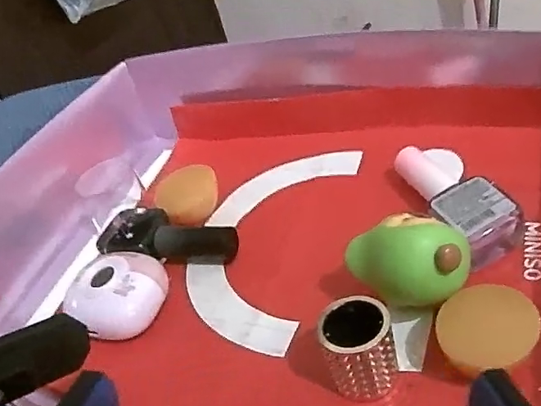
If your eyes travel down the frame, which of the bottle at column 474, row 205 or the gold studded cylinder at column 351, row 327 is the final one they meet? the gold studded cylinder
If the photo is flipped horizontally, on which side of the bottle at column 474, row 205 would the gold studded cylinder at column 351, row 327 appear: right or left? right
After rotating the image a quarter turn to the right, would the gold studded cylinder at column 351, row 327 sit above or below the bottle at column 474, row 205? above
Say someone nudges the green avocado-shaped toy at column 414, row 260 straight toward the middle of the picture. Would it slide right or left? left
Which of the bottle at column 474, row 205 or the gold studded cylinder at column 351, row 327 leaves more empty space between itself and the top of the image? the gold studded cylinder
